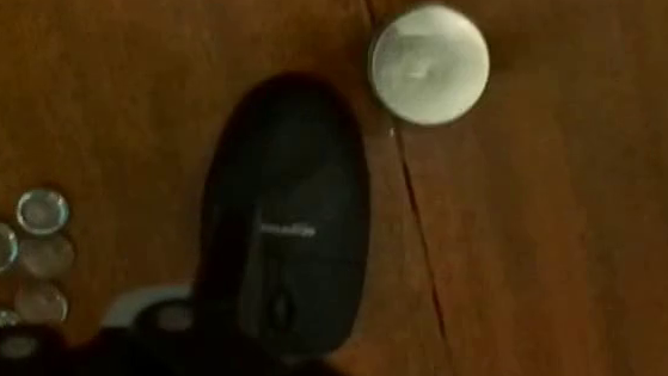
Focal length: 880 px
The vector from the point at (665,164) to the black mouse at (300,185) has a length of 5 in.
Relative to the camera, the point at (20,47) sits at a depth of 13 in.
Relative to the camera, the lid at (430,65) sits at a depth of 12 in.
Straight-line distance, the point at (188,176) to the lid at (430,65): 4 in.
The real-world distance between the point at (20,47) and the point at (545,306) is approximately 9 in.
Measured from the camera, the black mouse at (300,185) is 12 in away.
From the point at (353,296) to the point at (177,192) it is 3 in.
